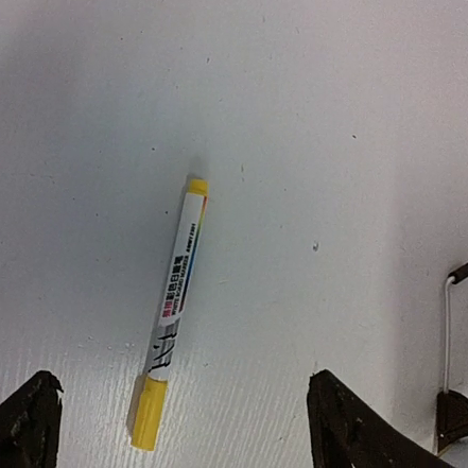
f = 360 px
Reaching the yellow cap at (145,431) means the fingers travel 0.022 metres left, 0.085 metres down and 0.032 metres forward.
